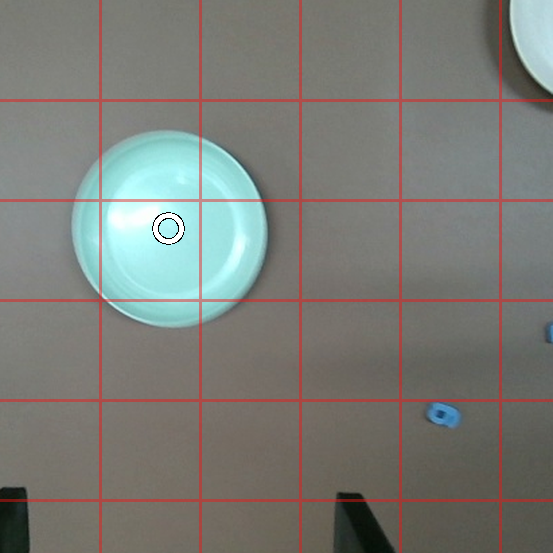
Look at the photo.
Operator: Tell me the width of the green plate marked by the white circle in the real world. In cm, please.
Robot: I'd put it at 21 cm.
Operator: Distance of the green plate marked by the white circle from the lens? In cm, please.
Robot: That's 57 cm.
